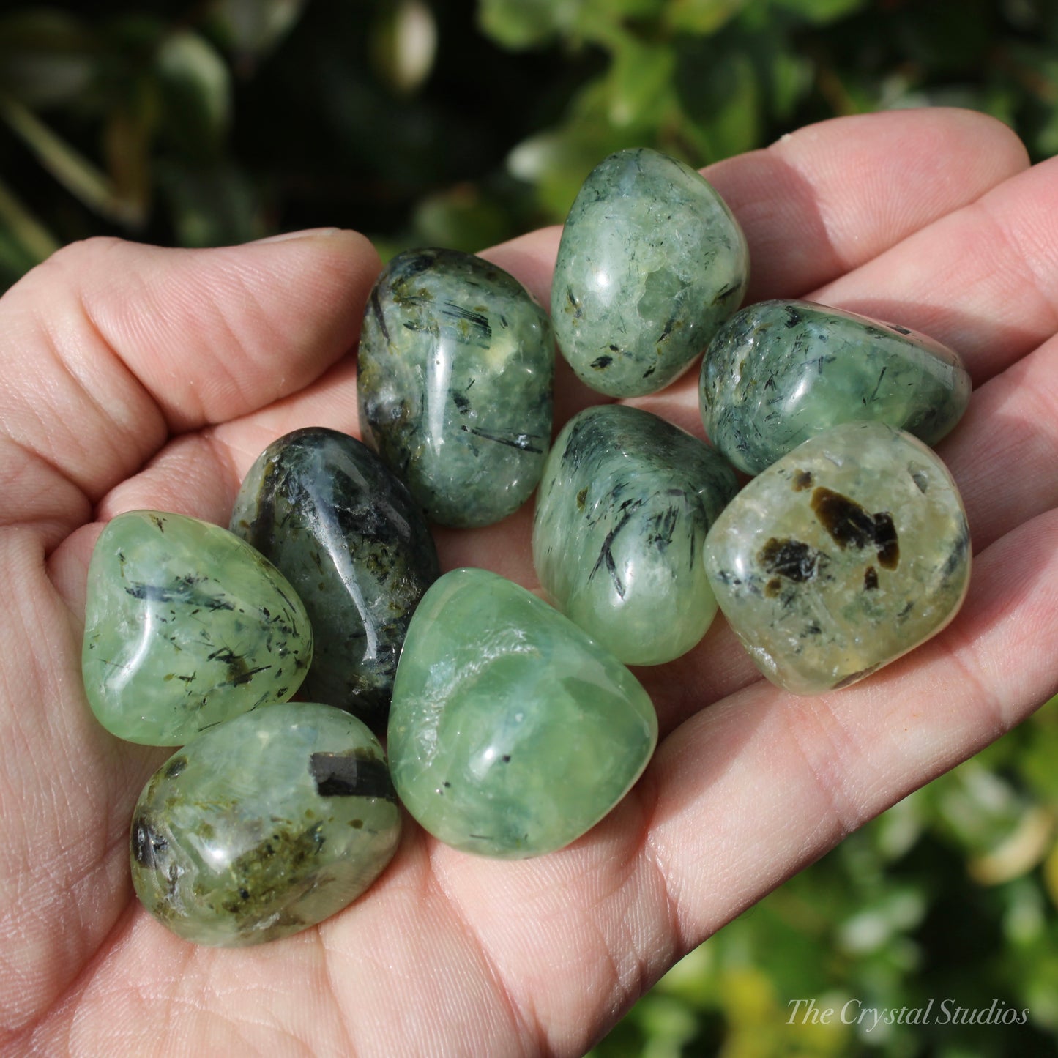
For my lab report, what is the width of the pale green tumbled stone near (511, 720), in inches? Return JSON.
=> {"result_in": 1.2}
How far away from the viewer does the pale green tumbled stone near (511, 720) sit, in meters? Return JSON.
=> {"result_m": 0.169}
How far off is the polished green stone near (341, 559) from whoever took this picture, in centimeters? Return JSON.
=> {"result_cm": 18.2}
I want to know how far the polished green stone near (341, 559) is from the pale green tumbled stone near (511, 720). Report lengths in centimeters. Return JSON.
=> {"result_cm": 2.8}
